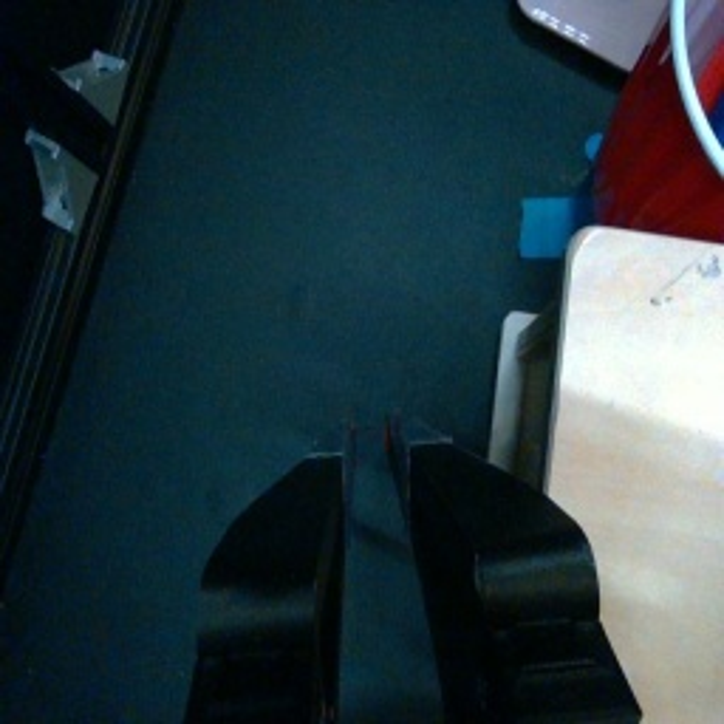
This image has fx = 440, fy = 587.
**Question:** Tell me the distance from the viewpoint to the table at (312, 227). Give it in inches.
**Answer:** The camera is 10 inches from the table at (312, 227).

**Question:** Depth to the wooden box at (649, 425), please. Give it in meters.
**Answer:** 0.13 meters from the camera.

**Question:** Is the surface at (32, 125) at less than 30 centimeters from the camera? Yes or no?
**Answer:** yes

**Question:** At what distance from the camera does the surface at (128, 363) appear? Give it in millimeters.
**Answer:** 255 millimeters, roughly.

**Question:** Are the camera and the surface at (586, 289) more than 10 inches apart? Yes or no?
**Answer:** no

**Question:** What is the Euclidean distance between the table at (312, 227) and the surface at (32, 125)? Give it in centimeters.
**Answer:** 15 centimeters

